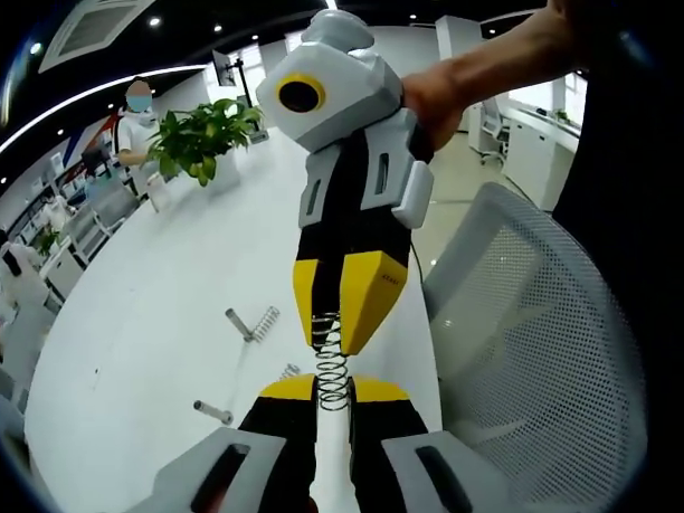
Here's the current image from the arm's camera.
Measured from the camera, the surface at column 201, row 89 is 3820 millimeters away.
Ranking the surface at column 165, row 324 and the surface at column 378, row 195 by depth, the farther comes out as the surface at column 165, row 324.
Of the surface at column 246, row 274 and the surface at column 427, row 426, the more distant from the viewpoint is the surface at column 246, row 274.
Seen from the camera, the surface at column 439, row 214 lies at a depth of 1766 millimeters.
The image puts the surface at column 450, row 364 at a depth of 250 millimeters.
